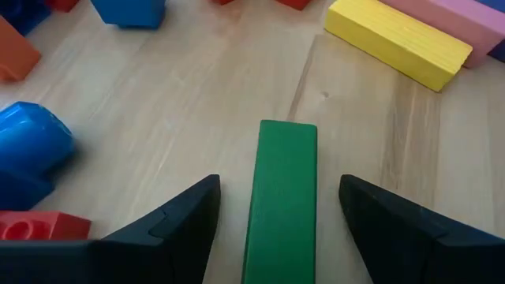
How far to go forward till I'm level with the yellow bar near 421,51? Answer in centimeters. About 4cm
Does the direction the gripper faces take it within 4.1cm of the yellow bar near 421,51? No
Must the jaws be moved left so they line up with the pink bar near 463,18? No
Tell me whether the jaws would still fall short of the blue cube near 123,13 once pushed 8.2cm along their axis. No
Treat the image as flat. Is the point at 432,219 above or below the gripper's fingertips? Below
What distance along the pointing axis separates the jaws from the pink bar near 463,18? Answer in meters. About 0.04m
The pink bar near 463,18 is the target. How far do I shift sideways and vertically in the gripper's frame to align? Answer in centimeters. Right: 9cm and up: 7cm
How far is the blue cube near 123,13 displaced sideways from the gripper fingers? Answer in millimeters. Left: 83mm
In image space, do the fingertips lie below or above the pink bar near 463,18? Below
